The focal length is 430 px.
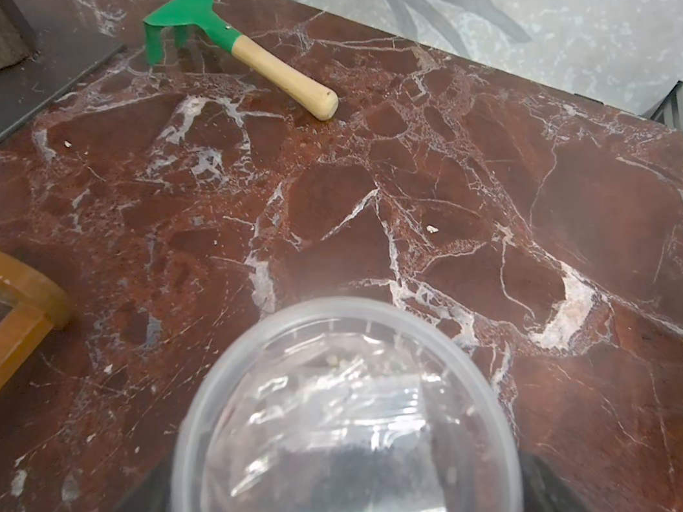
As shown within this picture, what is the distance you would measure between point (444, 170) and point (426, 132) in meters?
0.039

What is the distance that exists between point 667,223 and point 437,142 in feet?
0.568

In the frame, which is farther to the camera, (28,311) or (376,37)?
(376,37)

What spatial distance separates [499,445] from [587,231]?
25.4cm

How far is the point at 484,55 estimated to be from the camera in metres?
0.461

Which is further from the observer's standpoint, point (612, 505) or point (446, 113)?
point (446, 113)

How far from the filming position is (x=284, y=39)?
384 mm

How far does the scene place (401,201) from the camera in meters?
0.297

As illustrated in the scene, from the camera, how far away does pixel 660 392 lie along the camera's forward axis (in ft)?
0.793

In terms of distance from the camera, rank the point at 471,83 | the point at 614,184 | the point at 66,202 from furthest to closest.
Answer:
the point at 471,83 > the point at 614,184 > the point at 66,202

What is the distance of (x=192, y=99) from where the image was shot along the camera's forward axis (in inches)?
13.02

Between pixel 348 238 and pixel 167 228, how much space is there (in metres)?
0.111

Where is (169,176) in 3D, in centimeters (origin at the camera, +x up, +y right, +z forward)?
(5.0, -11.4, 28.9)

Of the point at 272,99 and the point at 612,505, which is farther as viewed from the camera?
the point at 272,99

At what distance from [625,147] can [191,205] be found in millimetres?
342

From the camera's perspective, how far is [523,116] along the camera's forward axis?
1.176 ft

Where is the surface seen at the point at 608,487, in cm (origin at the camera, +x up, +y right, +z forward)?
(-10.4, 12.9, 21.4)

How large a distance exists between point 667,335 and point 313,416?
0.263 meters

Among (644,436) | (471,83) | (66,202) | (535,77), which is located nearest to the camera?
(644,436)

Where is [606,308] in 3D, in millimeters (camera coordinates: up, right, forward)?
(-30, 163, 267)

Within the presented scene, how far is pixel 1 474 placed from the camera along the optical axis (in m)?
0.194

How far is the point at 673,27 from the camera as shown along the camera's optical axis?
0.378 m

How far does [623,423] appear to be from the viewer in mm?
231
